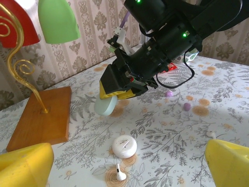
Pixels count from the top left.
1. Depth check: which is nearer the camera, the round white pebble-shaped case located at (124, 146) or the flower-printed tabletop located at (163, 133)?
Between the round white pebble-shaped case located at (124, 146) and the flower-printed tabletop located at (163, 133), the one more in the foreground is the round white pebble-shaped case.
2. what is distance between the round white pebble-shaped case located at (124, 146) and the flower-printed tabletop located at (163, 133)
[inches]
The distance separating the round white pebble-shaped case located at (124, 146) and the flower-printed tabletop located at (163, 133) is roughly 3.9 in.
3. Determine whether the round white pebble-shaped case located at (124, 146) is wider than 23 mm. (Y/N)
Y
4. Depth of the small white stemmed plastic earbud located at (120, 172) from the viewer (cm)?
In camera coordinates, the small white stemmed plastic earbud located at (120, 172) has a depth of 25.9 cm.
